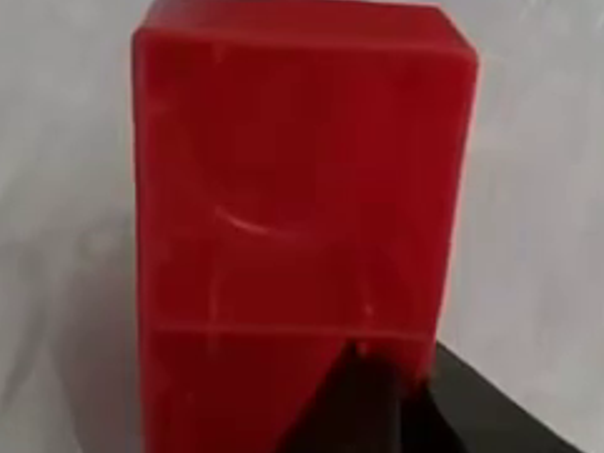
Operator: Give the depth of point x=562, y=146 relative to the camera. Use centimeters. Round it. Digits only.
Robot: 16
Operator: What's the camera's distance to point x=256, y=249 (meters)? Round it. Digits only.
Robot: 0.09
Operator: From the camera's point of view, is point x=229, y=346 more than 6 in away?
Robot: no
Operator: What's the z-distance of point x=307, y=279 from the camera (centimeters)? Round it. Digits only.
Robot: 9
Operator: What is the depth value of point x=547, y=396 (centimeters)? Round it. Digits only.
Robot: 14
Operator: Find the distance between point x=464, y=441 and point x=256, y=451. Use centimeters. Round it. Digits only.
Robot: 3
